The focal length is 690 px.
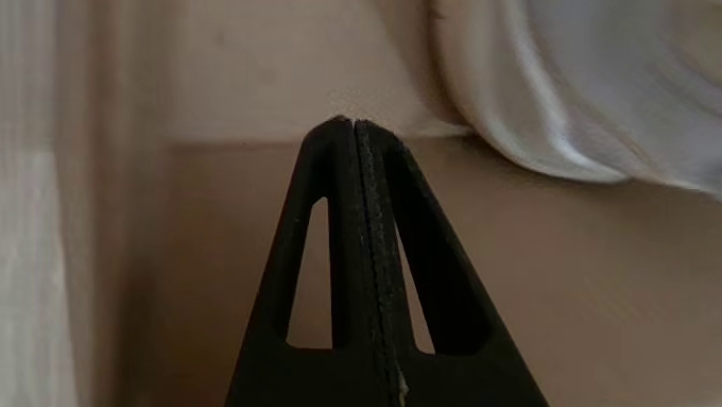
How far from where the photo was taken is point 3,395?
9.24 inches

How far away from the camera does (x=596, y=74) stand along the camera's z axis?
155 millimetres

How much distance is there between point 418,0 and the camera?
197 mm

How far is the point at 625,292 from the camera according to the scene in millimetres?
160

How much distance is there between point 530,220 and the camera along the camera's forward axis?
180 millimetres

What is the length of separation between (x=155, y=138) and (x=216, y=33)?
0.03 m

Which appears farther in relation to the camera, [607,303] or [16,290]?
[16,290]

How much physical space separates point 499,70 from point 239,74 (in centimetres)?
7.0

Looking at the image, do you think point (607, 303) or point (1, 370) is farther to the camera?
point (1, 370)

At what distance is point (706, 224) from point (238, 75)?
130mm

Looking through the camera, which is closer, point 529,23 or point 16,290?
point 529,23

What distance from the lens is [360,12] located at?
193 millimetres

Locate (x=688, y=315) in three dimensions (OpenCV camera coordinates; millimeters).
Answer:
(69, 24, 156)

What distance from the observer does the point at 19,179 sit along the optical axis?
0.19m

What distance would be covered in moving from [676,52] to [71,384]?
0.22 m

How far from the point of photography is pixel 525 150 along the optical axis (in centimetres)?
18.7

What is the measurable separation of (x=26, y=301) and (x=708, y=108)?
200 mm

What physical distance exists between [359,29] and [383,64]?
0.01 m

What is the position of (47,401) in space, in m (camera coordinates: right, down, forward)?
(-0.115, 0.072, 0.245)

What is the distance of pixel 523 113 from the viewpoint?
17.7cm

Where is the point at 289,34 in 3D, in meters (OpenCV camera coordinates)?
(-0.020, -0.047, 0.190)
